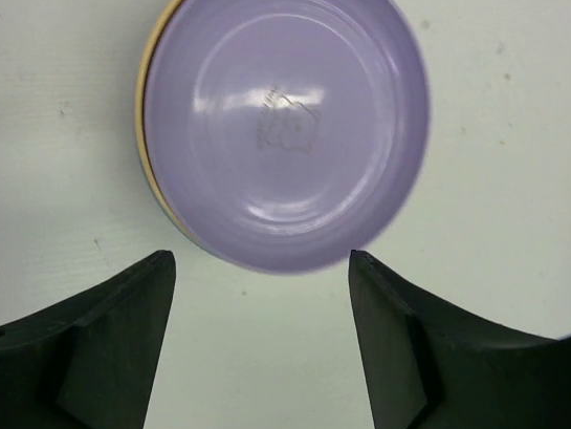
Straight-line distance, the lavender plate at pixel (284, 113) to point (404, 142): 97 millimetres.
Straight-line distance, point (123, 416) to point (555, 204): 498 millimetres.
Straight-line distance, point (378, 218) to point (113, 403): 245 millimetres.
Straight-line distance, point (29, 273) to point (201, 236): 132 millimetres.
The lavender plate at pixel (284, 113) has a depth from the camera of 279 millimetres.
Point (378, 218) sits 308 millimetres from the camera.
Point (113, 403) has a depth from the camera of 92 millimetres.
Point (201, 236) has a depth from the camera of 255 millimetres.
